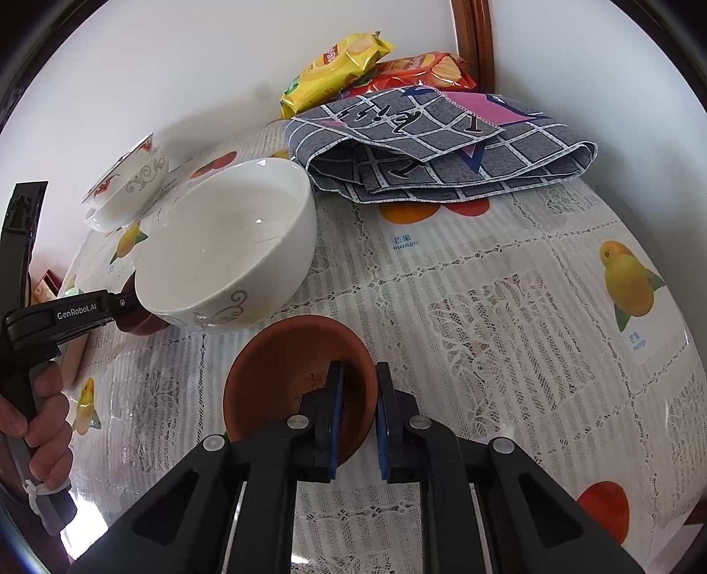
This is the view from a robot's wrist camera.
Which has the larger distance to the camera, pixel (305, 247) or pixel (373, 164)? pixel (373, 164)
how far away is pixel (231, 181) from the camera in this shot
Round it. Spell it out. seven inches
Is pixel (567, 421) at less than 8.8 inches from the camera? yes
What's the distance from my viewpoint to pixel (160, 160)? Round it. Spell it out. twelve inches
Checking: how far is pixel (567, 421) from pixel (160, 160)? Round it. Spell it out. twenty-two inches
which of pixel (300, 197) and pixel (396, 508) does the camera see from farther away pixel (300, 197)
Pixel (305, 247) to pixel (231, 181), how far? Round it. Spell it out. four inches
